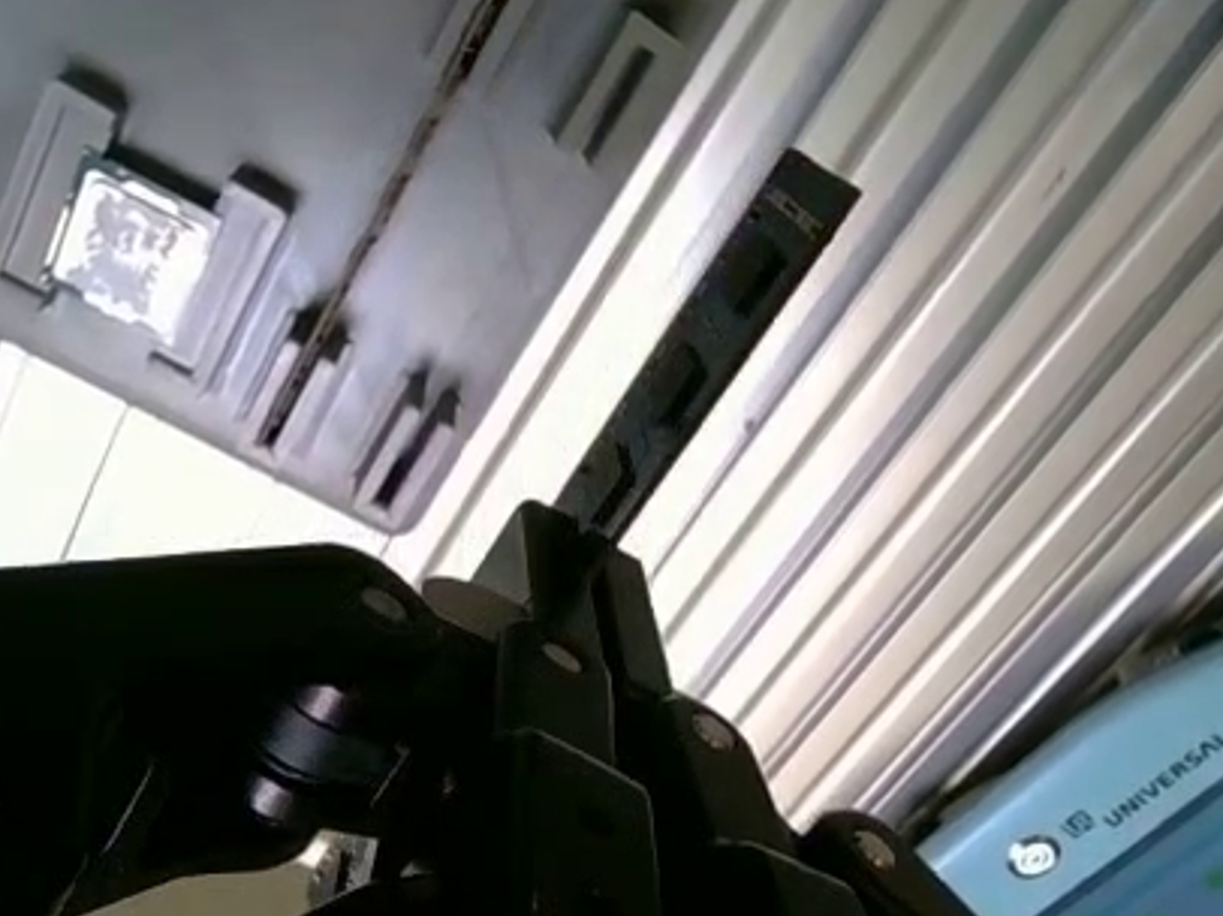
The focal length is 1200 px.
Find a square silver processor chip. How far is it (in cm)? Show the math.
Pixel: (131, 254)
Edge pixels: (64, 220), (196, 280)
Size in pixels = √((196 − 64)² + (280 − 220)²) = 145 px
True size ≈ 3.6 cm
Distance = focal length × true size ÷ size in pixels = 1200 × 3.6 ÷ 145 = 29.8 cm
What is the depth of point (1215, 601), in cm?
38.3
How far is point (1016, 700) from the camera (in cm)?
40.2
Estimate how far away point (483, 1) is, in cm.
27.8
